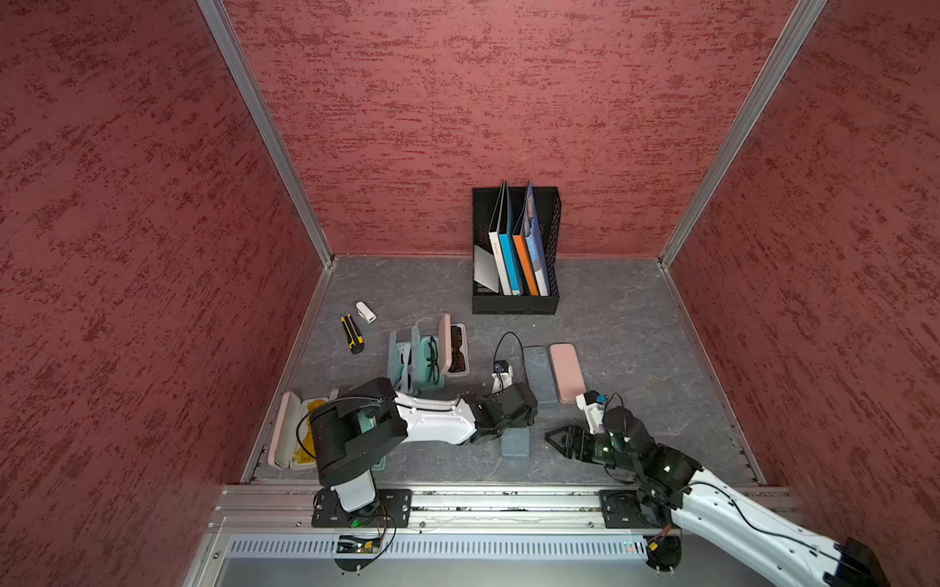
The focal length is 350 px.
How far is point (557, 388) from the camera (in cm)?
91.0
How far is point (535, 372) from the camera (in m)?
0.93
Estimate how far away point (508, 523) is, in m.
0.74
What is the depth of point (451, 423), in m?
0.58
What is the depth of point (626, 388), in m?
0.94
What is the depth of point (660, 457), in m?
0.64
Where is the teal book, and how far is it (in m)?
(515, 272), 0.963 m
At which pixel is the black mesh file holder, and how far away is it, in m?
(483, 303), 1.041 m
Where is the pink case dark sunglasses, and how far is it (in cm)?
(453, 347), 99.2 cm
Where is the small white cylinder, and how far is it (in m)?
(363, 311), 1.052 m
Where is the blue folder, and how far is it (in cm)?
(540, 269), 94.6 cm
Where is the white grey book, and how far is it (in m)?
(505, 284), 1.000 m
